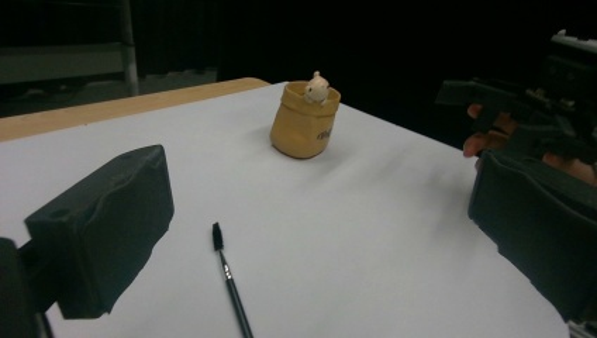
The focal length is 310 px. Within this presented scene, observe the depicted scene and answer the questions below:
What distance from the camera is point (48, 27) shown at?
1.543 m

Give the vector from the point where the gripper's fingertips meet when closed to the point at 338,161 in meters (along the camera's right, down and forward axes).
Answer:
(0.043, -0.013, 0.295)

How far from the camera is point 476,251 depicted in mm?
302

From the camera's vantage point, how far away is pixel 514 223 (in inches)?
2.91

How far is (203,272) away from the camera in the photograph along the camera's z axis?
8.93 inches

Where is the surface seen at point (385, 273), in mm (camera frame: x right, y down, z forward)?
(73, 89, 258)

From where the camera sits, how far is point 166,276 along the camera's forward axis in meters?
0.218

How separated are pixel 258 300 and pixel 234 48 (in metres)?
1.447

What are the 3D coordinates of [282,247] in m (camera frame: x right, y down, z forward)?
(-0.014, 0.067, 0.262)

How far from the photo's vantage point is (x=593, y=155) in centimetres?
24.0

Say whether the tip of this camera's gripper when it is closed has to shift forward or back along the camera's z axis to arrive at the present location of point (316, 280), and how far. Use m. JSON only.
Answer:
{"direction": "forward", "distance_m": 0.128}

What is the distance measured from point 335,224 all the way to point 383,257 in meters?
0.053

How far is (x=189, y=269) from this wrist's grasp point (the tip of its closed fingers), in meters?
0.163

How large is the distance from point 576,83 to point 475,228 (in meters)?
0.166

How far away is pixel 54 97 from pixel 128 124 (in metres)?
1.794

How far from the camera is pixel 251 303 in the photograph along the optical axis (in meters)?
0.213

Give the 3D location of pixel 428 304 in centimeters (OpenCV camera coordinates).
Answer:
(10.2, 10.7, 23.9)

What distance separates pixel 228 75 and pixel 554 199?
63.29 inches

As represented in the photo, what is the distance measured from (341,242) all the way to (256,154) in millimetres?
163

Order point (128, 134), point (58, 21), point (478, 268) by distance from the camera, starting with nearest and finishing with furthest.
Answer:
1. point (478, 268)
2. point (128, 134)
3. point (58, 21)

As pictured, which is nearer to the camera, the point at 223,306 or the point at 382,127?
the point at 223,306

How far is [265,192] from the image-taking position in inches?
12.66

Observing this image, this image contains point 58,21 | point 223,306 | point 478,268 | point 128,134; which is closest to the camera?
point 223,306

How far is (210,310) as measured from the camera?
0.668ft

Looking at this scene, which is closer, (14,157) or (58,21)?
(14,157)

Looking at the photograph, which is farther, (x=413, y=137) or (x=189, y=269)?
(x=413, y=137)

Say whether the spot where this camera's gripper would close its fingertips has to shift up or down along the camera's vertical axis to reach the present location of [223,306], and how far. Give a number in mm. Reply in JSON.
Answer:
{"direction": "down", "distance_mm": 92}
